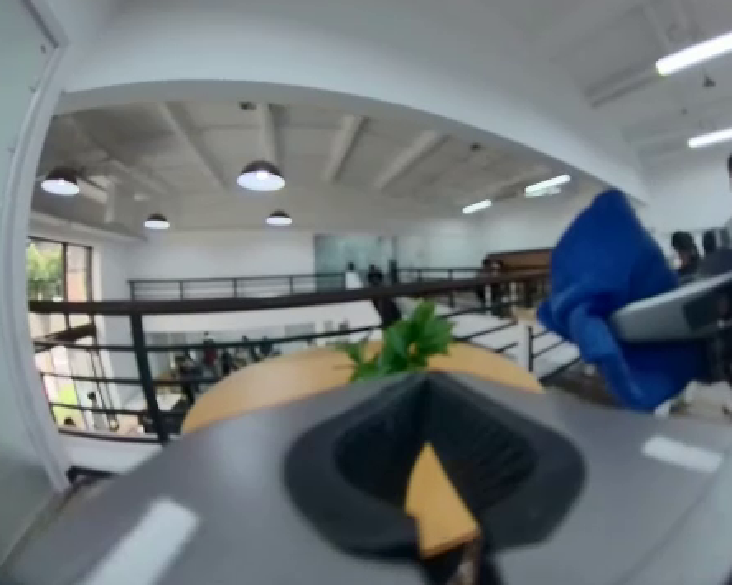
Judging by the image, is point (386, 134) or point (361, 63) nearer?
point (361, 63)

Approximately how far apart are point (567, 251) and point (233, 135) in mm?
5051

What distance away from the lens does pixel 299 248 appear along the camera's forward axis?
605.1 centimetres

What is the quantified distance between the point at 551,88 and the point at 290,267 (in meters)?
6.093

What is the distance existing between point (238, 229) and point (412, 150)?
14.088 ft

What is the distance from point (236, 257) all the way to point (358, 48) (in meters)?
5.375

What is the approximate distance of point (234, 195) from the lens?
542.6 cm

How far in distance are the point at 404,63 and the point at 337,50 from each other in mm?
501

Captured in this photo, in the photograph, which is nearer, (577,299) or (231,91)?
(577,299)

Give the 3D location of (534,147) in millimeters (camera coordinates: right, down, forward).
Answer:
(1552, -1348, 1715)

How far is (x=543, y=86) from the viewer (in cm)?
174.5

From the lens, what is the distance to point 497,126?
5.155 feet

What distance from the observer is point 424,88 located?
1.369 metres

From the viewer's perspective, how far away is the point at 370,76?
1261 millimetres

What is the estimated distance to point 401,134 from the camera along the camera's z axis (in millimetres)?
3805

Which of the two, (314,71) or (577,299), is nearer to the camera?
(577,299)

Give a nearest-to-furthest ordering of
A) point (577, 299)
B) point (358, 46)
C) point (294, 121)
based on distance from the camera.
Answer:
point (577, 299) → point (358, 46) → point (294, 121)

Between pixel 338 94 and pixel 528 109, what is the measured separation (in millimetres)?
1931

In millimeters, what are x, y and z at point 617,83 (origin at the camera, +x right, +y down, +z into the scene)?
(3438, -2902, 1562)

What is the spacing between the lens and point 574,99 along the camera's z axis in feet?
6.324

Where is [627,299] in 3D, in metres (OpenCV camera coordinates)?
(0.168, 0.012, 0.109)

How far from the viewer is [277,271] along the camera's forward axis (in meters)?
5.976

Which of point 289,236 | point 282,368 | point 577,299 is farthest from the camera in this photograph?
point 289,236
